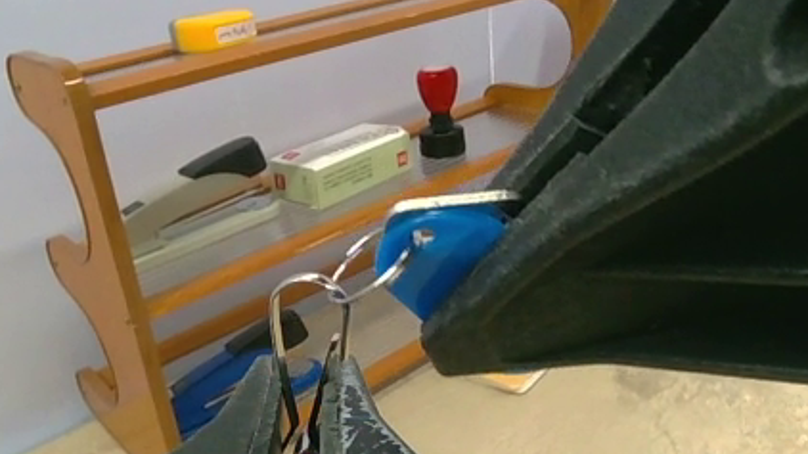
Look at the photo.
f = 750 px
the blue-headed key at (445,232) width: 2.0 cm
